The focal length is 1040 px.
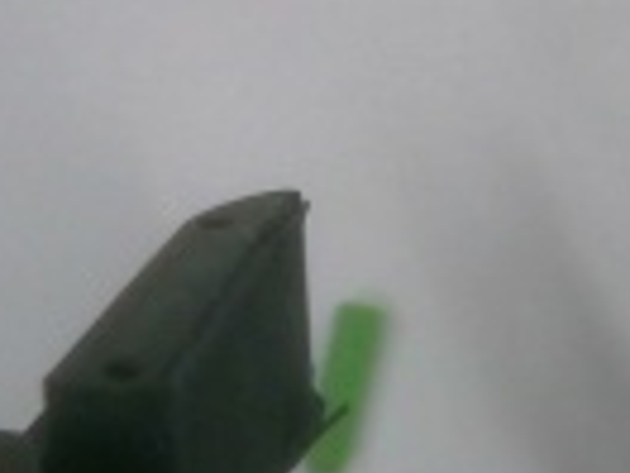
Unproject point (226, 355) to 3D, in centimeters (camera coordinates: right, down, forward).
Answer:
(-0.6, 0.9, 8.1)

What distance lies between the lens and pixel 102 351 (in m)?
0.075

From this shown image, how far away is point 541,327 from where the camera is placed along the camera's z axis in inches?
6.22

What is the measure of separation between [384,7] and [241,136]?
0.031 m

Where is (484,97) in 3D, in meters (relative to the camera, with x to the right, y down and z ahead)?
(0.028, -0.022, 0.166)

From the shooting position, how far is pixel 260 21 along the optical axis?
0.172 meters

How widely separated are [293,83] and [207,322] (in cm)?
9.7

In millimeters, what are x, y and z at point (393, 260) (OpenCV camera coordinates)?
(13, 4, 163)

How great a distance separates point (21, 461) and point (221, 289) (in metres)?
0.019

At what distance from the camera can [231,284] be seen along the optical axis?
8.4 cm

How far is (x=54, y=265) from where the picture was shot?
0.168m

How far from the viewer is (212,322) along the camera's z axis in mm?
79

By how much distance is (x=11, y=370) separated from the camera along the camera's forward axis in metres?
0.166

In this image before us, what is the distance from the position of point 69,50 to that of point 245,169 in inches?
1.37

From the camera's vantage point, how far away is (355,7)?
0.171 meters

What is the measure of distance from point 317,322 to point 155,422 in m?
0.093

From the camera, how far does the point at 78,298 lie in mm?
167

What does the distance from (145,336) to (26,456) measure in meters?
0.011
